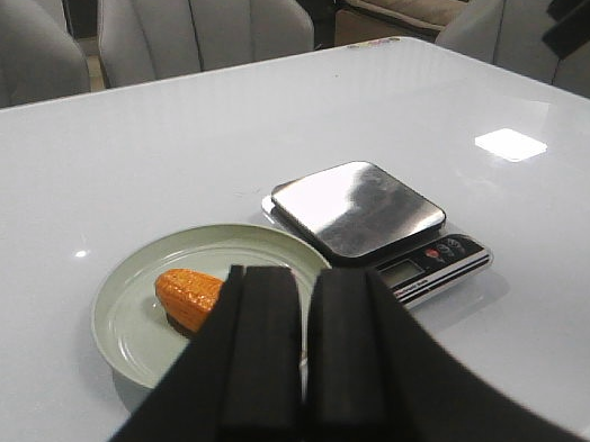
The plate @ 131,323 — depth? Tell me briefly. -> Somewhere near 45.2 cm.
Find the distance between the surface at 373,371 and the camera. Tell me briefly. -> Roughly 8.7 cm.
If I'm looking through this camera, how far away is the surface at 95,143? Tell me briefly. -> Roughly 73.5 cm.
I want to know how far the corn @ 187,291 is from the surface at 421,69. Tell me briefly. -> I'd say 72.8 cm.
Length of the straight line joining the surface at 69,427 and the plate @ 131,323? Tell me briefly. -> roughly 8.8 cm
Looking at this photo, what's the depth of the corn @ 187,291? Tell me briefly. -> Its depth is about 43.5 cm.
